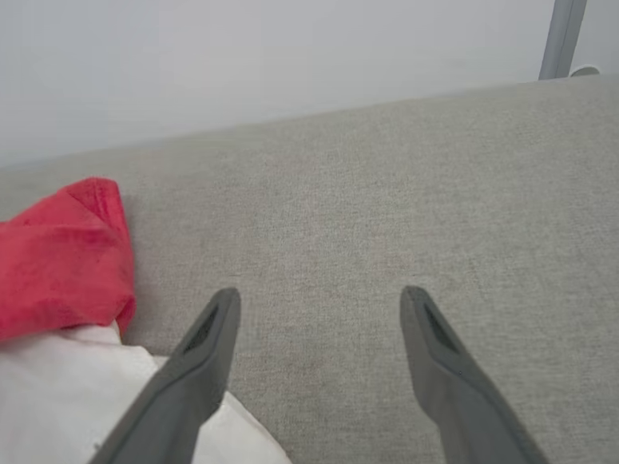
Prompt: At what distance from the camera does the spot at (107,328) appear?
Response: Around 185 millimetres.

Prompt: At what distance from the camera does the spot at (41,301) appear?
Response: Around 168 millimetres.

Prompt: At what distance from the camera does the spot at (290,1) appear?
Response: Around 448 millimetres.

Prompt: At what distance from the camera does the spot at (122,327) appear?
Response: Around 205 millimetres.

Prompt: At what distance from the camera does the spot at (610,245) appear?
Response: Around 212 millimetres.

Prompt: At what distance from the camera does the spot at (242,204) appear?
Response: Around 284 millimetres.

